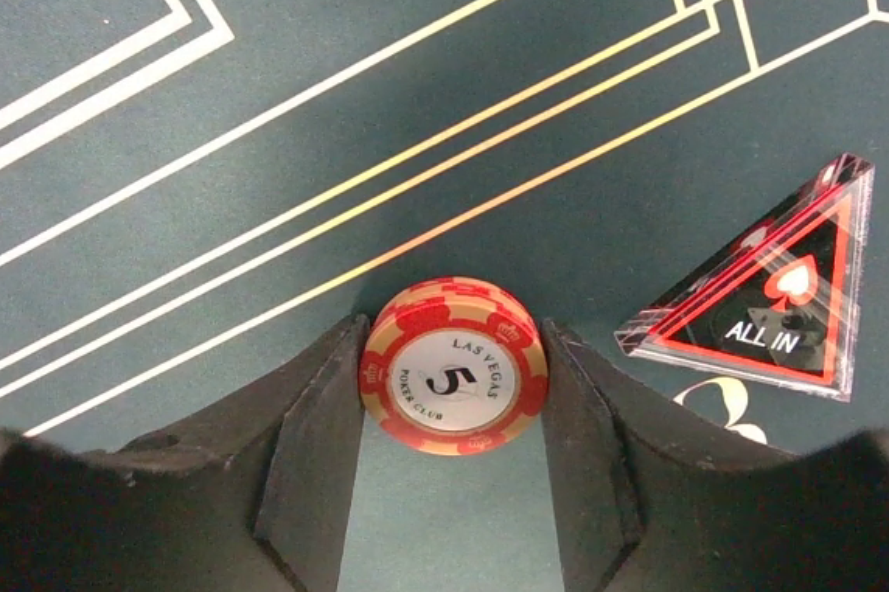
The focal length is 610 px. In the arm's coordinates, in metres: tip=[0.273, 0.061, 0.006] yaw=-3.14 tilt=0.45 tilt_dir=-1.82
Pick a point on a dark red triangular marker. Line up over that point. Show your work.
Dark red triangular marker: pixel (765, 311)
Going straight down, the gripper lands at: (454, 331)
Offset right in the image ≈ 0.077 m
Offset up in the image ≈ 0.004 m
Image right, in the arm's axes = (cos(yaw), sin(yaw)) = (cos(-3.14), sin(-3.14)) = (-1.000, -0.002)
Image up, in the arm's axes = (-sin(yaw), cos(yaw)) = (0.002, -1.000)
Move = offset right × image right + offset up × image up = 0.077 × (-1.000, -0.002) + 0.004 × (0.002, -1.000) = (-0.077, -0.004) m
New position = tip + move = (0.273, 0.061) + (-0.077, -0.004) = (0.196, 0.057) m
Distance to move = √((-0.077)² + (-0.004)²) = 0.077 m
Already lined up (within 0.02 m)? 0.077 ≥ 0.02, so no
